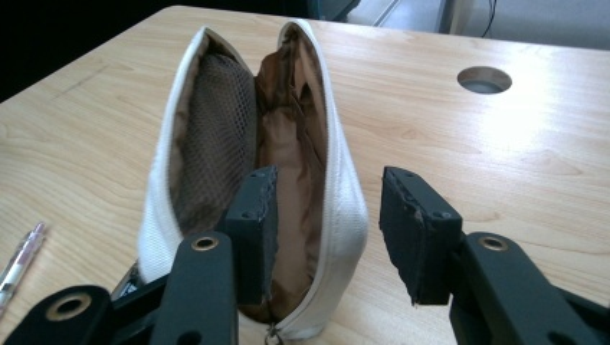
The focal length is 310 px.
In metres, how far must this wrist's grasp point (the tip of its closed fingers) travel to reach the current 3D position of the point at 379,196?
0.136

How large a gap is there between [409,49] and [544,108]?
0.513 ft

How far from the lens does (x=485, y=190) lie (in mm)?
230

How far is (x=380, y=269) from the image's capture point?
202 millimetres

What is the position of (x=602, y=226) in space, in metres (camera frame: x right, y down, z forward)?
(0.192, 0.035, 0.201)

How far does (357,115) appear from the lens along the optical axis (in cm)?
30.3

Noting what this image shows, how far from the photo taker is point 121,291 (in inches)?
7.90

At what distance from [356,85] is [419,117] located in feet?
0.264

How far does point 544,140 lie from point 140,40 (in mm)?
542

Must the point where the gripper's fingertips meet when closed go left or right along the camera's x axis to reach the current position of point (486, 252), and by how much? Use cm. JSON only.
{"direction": "right", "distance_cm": 2.9}

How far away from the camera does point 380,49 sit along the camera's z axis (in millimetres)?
377

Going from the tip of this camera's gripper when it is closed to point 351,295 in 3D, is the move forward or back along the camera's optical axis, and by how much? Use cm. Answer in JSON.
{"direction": "forward", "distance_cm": 8.2}

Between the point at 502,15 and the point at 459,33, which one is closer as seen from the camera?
the point at 459,33

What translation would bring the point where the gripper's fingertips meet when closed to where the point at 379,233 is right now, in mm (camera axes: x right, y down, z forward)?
(43, 36, 106)

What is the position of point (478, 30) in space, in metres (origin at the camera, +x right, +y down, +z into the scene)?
(0.815, -0.663, 1.454)

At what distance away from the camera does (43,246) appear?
25.1cm

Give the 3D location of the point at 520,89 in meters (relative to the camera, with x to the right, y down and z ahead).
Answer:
(0.206, -0.079, 0.297)

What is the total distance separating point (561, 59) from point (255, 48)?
0.350 meters

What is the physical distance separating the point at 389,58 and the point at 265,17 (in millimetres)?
227

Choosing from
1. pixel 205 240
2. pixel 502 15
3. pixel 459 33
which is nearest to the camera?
pixel 205 240

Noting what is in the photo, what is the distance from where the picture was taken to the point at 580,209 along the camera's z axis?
21.0 cm

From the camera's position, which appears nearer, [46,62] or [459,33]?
[46,62]

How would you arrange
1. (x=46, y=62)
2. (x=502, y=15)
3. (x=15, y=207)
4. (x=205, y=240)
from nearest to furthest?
(x=205, y=240) < (x=15, y=207) < (x=46, y=62) < (x=502, y=15)

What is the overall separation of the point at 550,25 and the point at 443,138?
1.738 meters

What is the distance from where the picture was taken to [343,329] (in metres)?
0.182

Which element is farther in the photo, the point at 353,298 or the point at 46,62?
the point at 46,62

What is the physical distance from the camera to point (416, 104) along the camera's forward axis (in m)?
0.303
